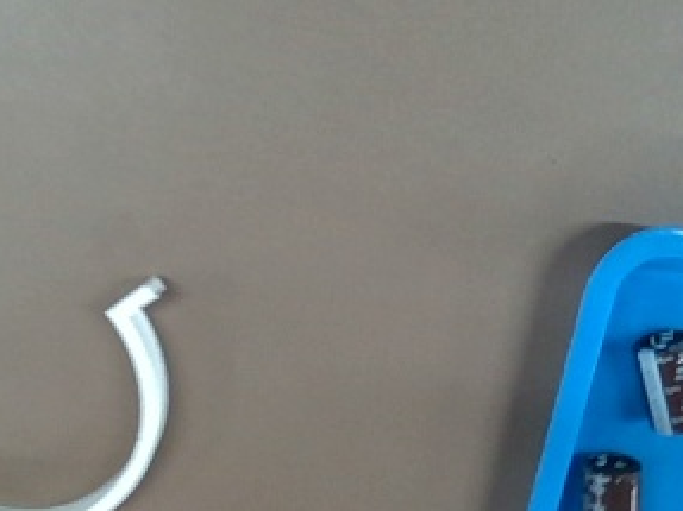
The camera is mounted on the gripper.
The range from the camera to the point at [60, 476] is 495mm.
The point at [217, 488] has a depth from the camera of 498mm.
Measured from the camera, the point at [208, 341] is 483mm away.
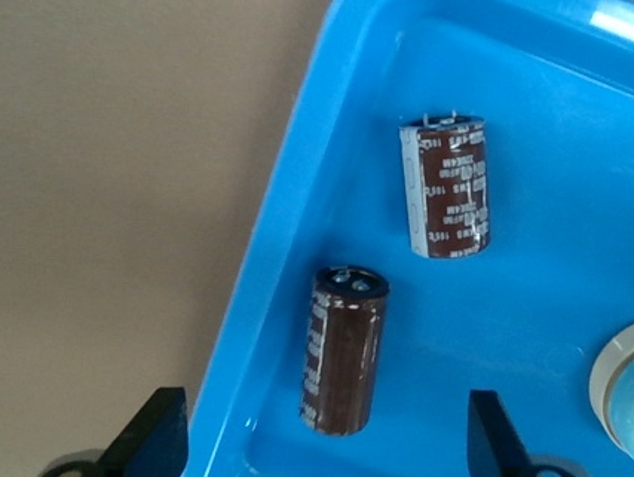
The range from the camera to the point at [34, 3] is 219mm.
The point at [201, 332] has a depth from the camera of 257mm.
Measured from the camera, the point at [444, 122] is 200mm away.
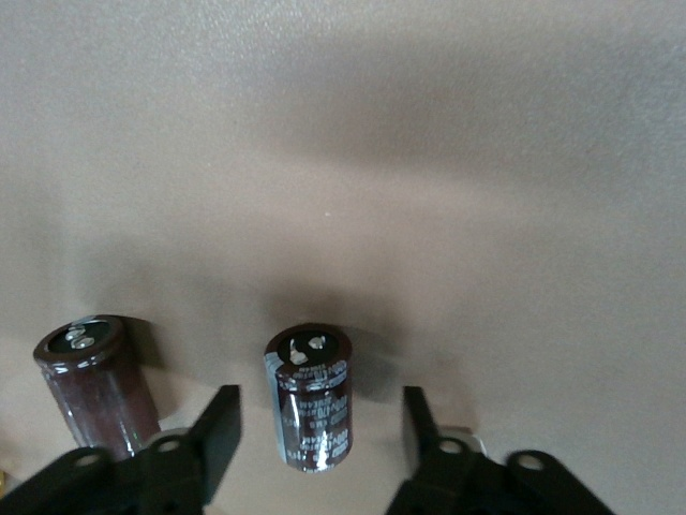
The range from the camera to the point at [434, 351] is 155mm.
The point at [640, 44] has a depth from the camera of 106mm.
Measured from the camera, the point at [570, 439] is 166mm away.
